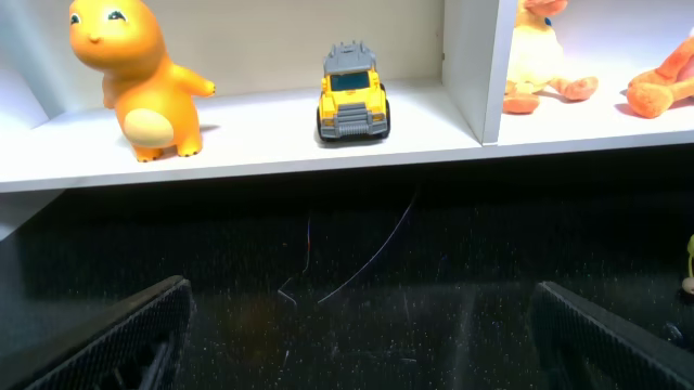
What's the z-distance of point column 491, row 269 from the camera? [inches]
Around 11.9 inches.
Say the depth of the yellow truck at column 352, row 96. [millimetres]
Around 294 millimetres.
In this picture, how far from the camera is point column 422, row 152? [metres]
Around 0.294 metres.
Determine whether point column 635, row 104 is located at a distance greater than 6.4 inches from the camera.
Yep.
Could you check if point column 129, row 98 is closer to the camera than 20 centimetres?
Nope.
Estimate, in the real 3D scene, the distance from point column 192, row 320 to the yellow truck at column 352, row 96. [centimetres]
Around 22.8 centimetres.
